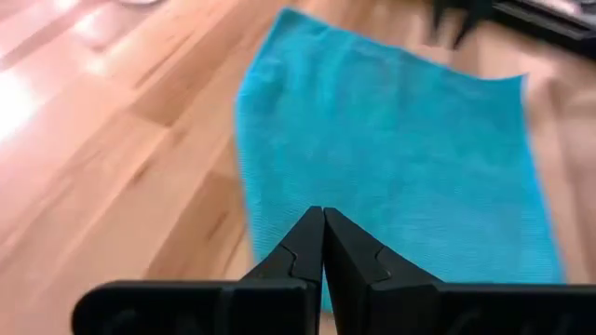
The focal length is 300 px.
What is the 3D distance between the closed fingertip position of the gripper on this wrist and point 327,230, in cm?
2.3

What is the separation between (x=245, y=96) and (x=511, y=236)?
248mm

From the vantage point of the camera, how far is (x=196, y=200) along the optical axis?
0.672 ft

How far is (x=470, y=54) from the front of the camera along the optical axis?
1.213 ft

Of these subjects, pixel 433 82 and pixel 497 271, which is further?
pixel 433 82

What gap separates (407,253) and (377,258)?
16.3 centimetres

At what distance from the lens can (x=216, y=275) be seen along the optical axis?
0.600ft

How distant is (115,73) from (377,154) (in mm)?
228

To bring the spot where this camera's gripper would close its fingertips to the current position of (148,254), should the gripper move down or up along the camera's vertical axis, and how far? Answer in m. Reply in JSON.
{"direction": "down", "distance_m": 0.032}

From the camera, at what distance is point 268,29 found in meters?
0.317

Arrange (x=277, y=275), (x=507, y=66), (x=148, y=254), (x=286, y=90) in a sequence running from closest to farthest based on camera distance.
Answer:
(x=277, y=275), (x=148, y=254), (x=286, y=90), (x=507, y=66)

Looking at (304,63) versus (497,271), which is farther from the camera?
(304,63)

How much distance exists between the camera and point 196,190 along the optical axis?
209 millimetres

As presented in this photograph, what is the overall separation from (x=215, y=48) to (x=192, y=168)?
0.439 ft

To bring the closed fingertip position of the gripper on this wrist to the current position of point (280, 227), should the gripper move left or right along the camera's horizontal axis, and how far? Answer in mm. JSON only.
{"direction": "left", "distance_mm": 23}

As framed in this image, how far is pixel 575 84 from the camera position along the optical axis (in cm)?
38.3

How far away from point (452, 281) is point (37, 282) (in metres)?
0.255

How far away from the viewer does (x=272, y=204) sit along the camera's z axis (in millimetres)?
214

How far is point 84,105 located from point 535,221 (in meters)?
0.376

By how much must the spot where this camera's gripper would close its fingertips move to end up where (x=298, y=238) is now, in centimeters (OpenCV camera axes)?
(-1.1, -0.1, -3.2)

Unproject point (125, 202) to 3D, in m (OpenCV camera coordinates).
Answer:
(-0.113, 0.021, 0.195)

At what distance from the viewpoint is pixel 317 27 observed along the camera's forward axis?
33.0cm

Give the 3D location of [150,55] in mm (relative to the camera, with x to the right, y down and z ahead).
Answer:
(-132, -102, 265)

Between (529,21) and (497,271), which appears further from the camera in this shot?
(529,21)

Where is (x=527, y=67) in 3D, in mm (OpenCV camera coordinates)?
(290, -131, 381)

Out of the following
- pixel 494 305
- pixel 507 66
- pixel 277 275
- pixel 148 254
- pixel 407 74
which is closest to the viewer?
pixel 494 305

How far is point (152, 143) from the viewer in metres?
0.220
